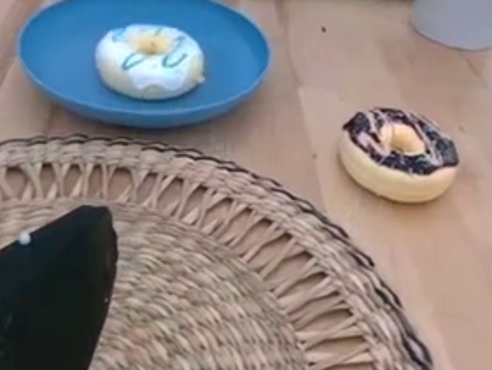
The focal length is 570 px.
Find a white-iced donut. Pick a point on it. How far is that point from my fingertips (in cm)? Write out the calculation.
Where the fingertips would meet: pixel (310, 219), depth ≈ 10.9 cm
White-iced donut: pixel (149, 55), depth ≈ 42.0 cm
Forward = object depth - fingertip depth = 42.0 - 10.9 = 31.1 cm
Right of the fingertips ≈ -8.8 cm
Down from the fingertips ≈ -6.8 cm
Distance = sqrt(forward^2 + right^2 + down^2) = sqrt(31.1^2 + (-8.8)^2 + (-6.8)^2) = 33.0 cm
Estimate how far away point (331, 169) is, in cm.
39.7
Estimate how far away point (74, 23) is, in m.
0.475
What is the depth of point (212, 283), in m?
0.303
